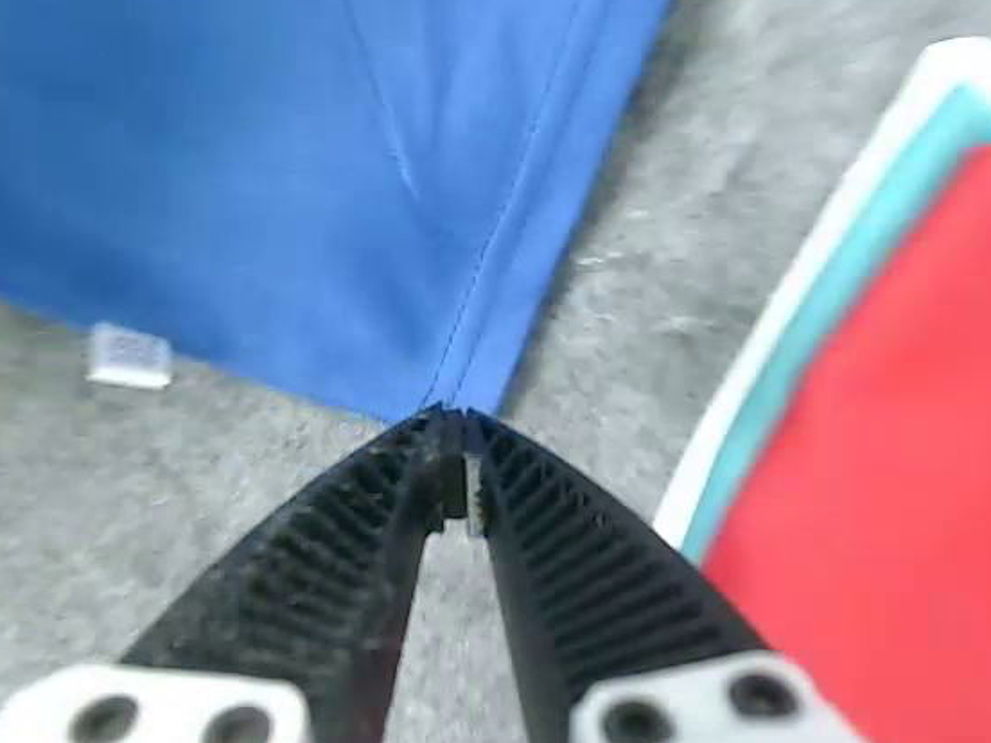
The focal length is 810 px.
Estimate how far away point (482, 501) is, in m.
0.123
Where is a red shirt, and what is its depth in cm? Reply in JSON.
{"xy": [921, 444], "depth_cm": 16.8}
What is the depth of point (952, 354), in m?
0.165
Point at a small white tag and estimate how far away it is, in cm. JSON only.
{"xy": [128, 358], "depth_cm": 19.1}
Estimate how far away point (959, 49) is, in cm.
18.2
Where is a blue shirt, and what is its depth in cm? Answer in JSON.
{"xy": [277, 139], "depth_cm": 18.0}
